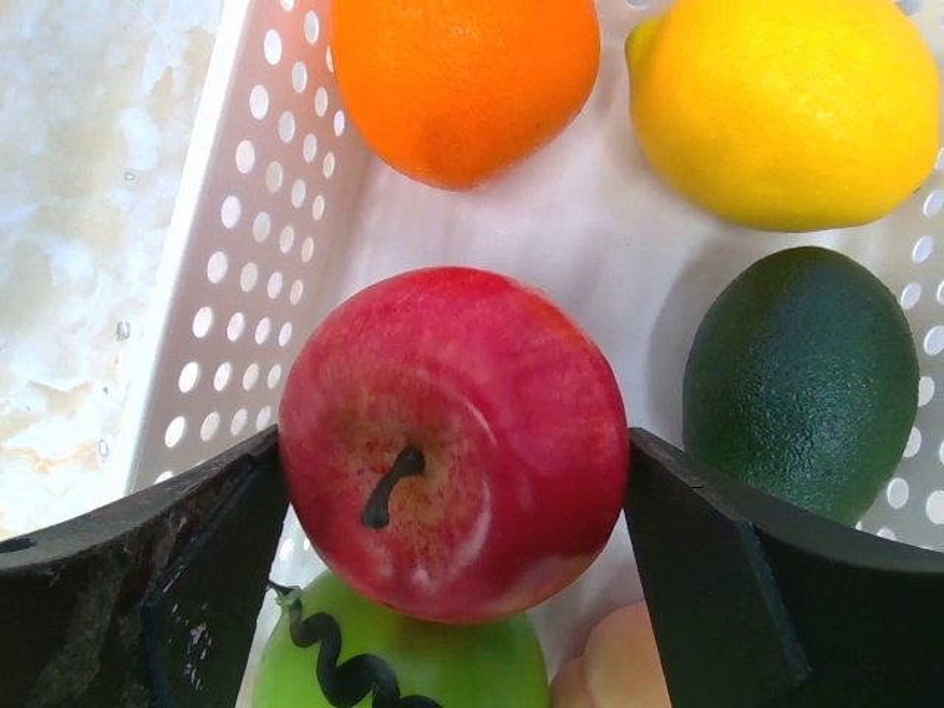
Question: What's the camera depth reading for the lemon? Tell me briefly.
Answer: Estimated at 0.142 meters.

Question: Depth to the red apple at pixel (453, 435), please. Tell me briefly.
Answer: Around 0.105 meters.

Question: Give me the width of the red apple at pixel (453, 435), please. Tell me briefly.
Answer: 0.072 meters, roughly.

